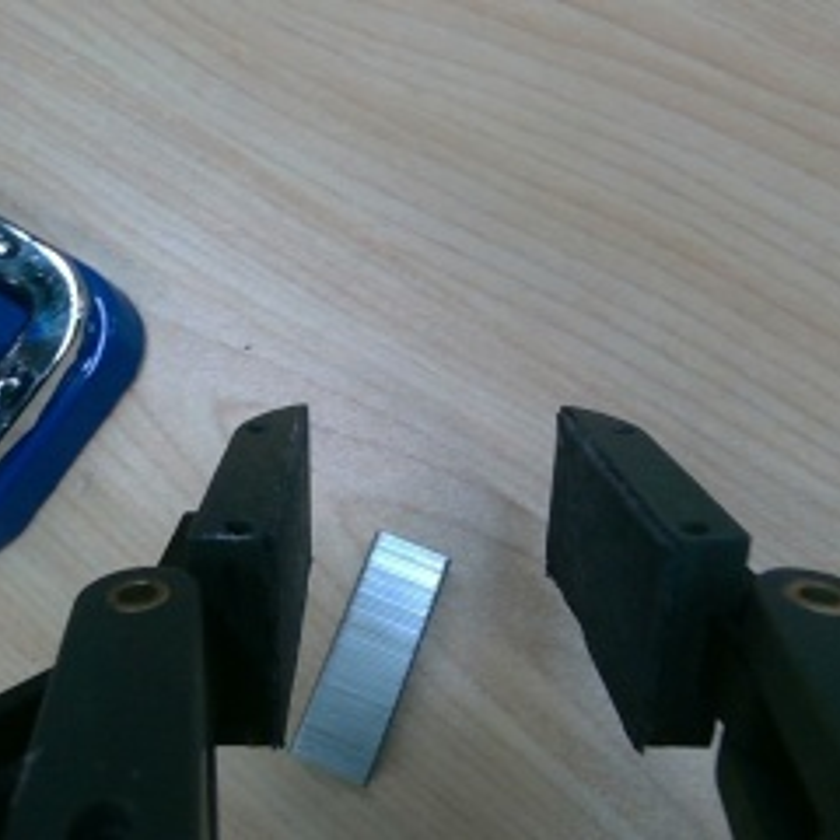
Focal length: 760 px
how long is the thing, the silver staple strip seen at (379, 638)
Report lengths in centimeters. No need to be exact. 3cm
